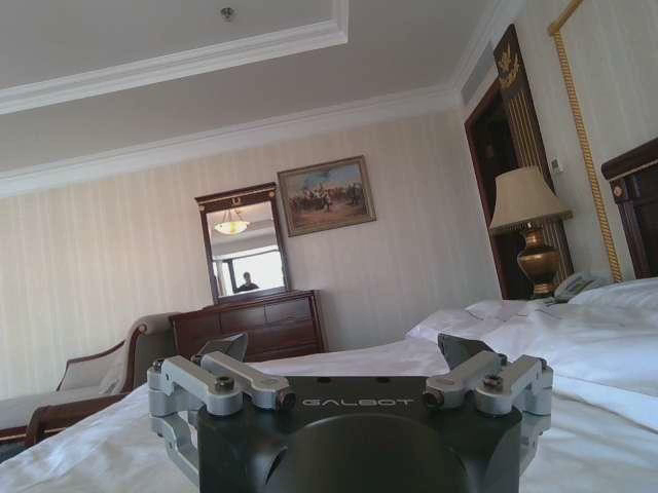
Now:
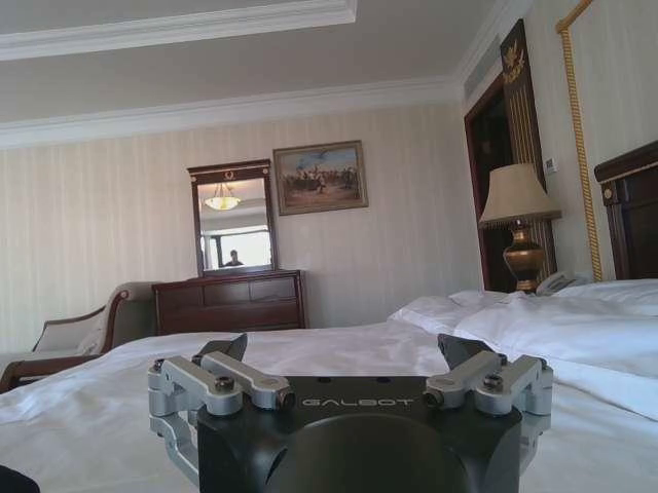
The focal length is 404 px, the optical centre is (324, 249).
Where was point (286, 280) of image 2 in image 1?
[301, 301]
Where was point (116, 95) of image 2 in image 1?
[121, 133]
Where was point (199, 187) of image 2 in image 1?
[208, 214]
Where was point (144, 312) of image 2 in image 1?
[163, 345]
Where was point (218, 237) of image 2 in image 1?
[230, 261]
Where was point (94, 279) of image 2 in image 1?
[111, 315]
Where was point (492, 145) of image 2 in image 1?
[496, 149]
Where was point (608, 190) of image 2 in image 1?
[617, 187]
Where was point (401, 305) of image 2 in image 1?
[418, 321]
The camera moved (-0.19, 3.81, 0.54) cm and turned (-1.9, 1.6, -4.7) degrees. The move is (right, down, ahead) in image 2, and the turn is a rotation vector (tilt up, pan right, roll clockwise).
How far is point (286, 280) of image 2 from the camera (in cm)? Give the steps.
In image 1: (301, 301)
Lens distortion: small
With the camera's turn undone = (301, 301) rotated by (1.9, -1.6, 4.7) degrees = (286, 285)
Disparity in y = 285 - 280 = 5 px, too small to triangulate
Depth by eye ~ 306.4 cm
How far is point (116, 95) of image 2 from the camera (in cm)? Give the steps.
In image 1: (121, 133)
Lens distortion: small
With the camera's turn undone = (121, 133) rotated by (1.9, -1.6, 4.7) degrees = (115, 99)
Disparity in y = 99 - 95 = 4 px, too small to triangulate
Depth by eye ~ 330.6 cm
